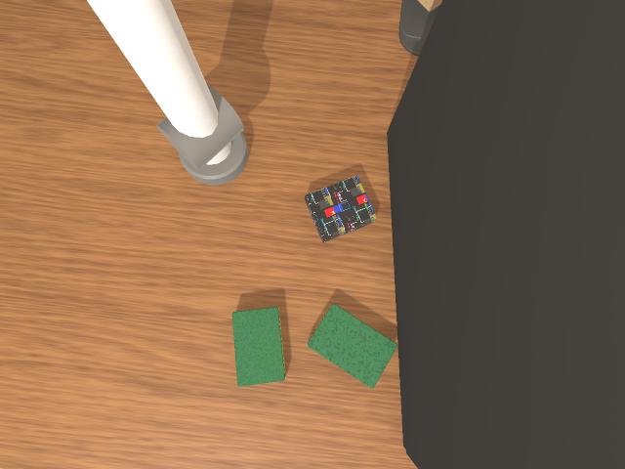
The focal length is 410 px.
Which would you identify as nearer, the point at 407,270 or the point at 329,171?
the point at 407,270

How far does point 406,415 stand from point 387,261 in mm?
218

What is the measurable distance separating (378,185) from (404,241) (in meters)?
0.13

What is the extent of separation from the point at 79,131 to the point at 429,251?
58.4 centimetres

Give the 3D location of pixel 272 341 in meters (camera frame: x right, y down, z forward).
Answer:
(-0.055, 0.150, 0.571)

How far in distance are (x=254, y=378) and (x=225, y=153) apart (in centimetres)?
32.7

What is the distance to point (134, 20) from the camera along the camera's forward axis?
1.074ft

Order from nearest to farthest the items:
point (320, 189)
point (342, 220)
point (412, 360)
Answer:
point (412, 360) → point (342, 220) → point (320, 189)

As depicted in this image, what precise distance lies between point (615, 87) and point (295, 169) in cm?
50.7

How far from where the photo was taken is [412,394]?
51.9 cm

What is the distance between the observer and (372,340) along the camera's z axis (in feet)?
1.90

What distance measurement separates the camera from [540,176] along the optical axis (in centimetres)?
23.3

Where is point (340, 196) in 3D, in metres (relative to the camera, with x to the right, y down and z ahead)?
(0.042, -0.057, 0.617)

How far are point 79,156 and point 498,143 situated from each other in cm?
63.0

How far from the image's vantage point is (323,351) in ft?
1.88

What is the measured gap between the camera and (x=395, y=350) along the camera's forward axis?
57.6 centimetres

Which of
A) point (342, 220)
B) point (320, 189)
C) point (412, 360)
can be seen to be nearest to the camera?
point (412, 360)

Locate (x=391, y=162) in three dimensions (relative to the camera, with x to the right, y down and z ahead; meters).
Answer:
(0.123, -0.113, 0.639)

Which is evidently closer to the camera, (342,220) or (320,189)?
(342,220)

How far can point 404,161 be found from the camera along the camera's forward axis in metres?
0.55

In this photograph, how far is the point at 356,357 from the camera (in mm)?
572

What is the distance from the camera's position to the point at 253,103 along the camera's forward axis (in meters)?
0.68

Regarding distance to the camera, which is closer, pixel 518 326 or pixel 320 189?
pixel 518 326
